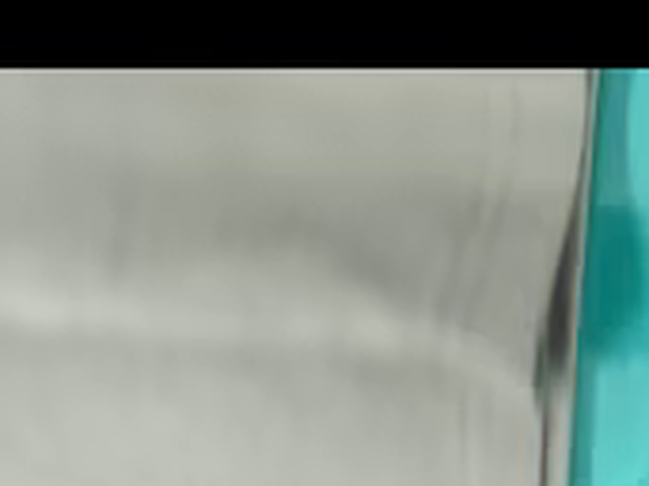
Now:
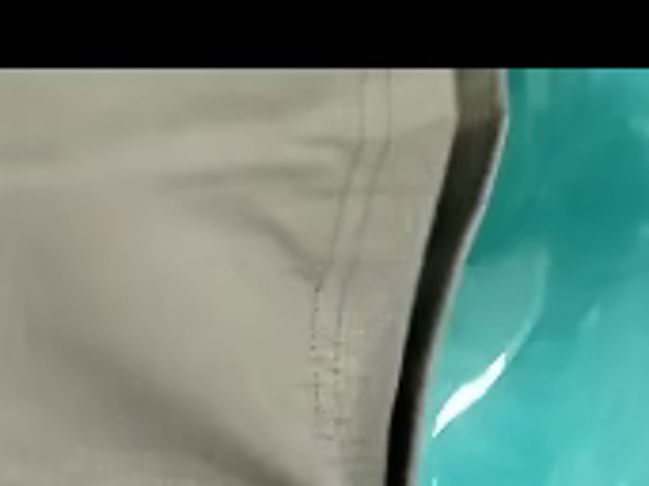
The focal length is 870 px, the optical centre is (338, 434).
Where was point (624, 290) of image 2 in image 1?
out of view
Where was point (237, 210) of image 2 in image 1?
out of view
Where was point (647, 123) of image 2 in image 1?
out of view
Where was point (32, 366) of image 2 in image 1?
out of view
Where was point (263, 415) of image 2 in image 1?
out of view
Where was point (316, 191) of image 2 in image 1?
out of view
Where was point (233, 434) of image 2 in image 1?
out of view
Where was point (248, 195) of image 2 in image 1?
out of view
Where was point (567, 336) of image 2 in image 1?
out of view
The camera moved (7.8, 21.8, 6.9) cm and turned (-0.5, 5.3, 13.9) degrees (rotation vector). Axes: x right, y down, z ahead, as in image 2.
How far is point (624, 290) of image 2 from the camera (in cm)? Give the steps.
In image 1: out of view, so can't triangulate
Depth: about 26.7 cm
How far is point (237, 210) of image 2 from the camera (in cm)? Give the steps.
In image 1: out of view, so can't triangulate
Depth: about 27.0 cm
